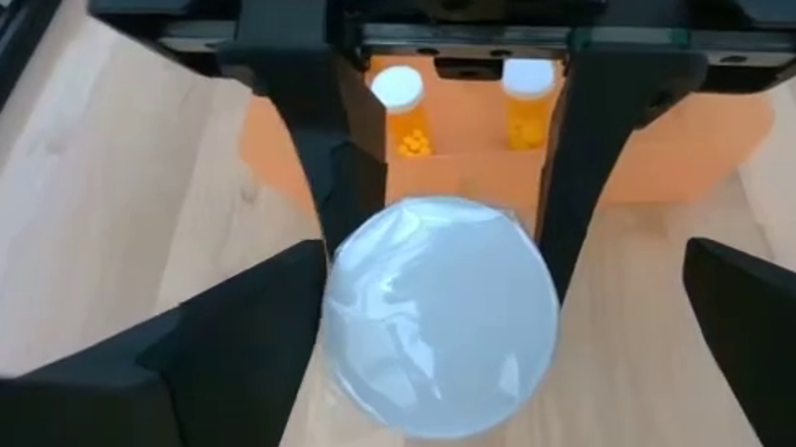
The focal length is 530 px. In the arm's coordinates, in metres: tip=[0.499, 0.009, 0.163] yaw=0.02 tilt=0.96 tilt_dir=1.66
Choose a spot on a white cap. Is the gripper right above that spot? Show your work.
White cap: at (442, 289)
Spot straight below the gripper: (510, 265)
Gap right in the picture ≈ -0.013 m
Gap up in the picture ≈ -0.009 m
Picture right, in the arm's axes = (cos(yaw), sin(yaw)) = (cos(0.02), sin(0.02)) = (1.000, 0.020)
Picture up, in the arm's axes = (-sin(yaw), cos(yaw)) = (-0.020, 1.000)
Move = gap right × picture right + gap up × picture up = -0.013 × (1.000, 0.020) + (-0.009) × (-0.020, 1.000) = (-0.013, -0.009) m
Goal = tip + move = (0.499, 0.009) + (-0.013, -0.009) = (0.486, 0.000) m
Distance to move = √((-0.013)² + (-0.009)²) = 0.016 m
Lined up (within 0.02 m)? 0.016 < 0.02, so yes
